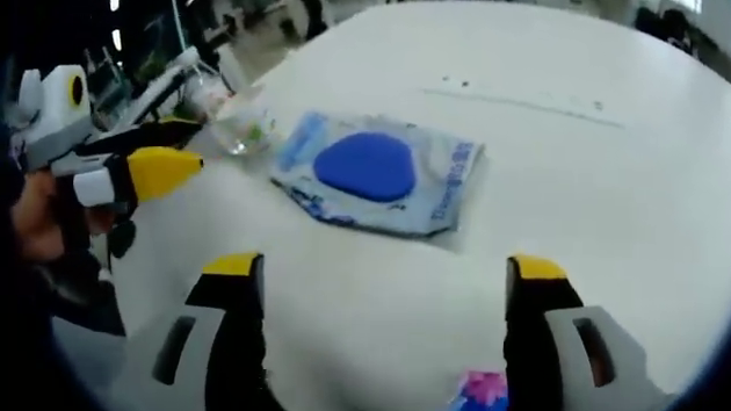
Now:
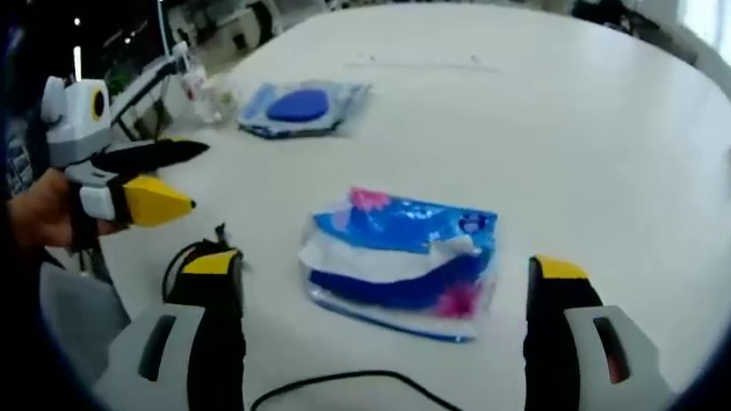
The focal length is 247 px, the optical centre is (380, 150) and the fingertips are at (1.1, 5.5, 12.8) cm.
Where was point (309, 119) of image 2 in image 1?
[385, 200]
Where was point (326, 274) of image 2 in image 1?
out of view
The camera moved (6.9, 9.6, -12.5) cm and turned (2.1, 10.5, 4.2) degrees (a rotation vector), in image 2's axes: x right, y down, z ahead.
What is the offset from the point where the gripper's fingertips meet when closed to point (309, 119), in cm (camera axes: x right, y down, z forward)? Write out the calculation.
Match in image 1: (385, 200)
Lens distortion: small
Corrected for the turn = (385, 200) rotated by (-2.1, -10.5, -4.2) degrees = (343, 211)
Disparity in y = 211 − 119 = 92 px
Pixels from centre = 211 − 150 = 61 px
Depth = (focal length × move down − pixels from centre × move ahead) ÷ disparity = (247 × 9.6 − 61 × (-12.5)) ÷ 92 = (2371.2 − (-762.5)) ÷ 92 = 3133.7 ÷ 92 = 34.1 cm
Right of the camera ≈ -10.2 cm
Down from the camera ≈ -4.5 cm
From the fingertips = (right, down, depth) − fingertips = (-10.2, -4.5, 34.1) − (1.1, 5.5, 12.8) = (-11.3, -10.0, 21.3) cm
If I closed now, would that point be between the fingertips? no
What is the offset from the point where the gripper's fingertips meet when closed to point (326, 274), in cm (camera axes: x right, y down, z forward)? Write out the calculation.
Match in image 1: out of view, so can't triangulate
Depth ≈ 15.6 cm
Right of the camera ≈ -3.8 cm
Down from the camera ≈ 8.8 cm
From the fingertips = (right, down, depth) − fingertips = (-3.8, 8.8, 15.6) − (1.1, 5.5, 12.8) = (-4.9, 3.3, 2.8) cm
If I closed now, would that point be between the fingertips? no
